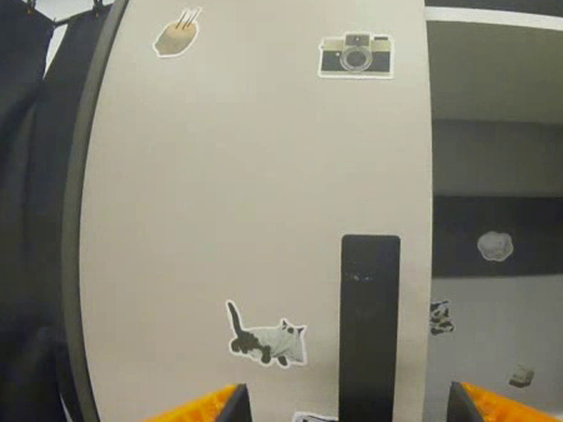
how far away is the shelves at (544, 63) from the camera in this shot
roughly 28.3 cm

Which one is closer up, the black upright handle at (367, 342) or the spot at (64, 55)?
the black upright handle at (367, 342)

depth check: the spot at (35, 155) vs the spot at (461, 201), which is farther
the spot at (35, 155)

